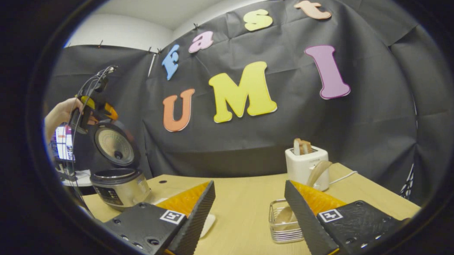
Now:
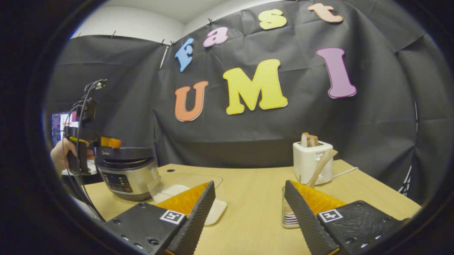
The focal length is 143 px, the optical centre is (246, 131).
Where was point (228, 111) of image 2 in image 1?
[216, 120]
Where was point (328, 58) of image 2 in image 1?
[318, 57]
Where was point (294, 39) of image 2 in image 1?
[281, 39]
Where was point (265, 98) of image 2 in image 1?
[253, 103]
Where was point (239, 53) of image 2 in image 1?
[225, 58]
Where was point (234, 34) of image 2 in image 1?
[219, 38]
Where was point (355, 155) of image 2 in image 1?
[352, 158]
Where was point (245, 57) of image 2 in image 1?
[231, 61]
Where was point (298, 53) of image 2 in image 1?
[285, 53]
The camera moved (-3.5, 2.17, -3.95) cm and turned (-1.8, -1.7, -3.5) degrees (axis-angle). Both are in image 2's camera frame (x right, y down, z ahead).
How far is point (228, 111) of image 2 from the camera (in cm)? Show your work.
Same point in image 1: (216, 120)
Lens distortion: small
Corrected for the turn = (216, 120) rotated by (1.8, 1.7, 3.5) degrees = (221, 114)
Shift in x = 221 - 228 = -7 px, too small to triangulate
Depth by eye: about 82.0 cm
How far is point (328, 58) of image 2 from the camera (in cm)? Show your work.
Same point in image 1: (318, 57)
Lens distortion: too large to triangulate
Depth by eye: about 56.5 cm
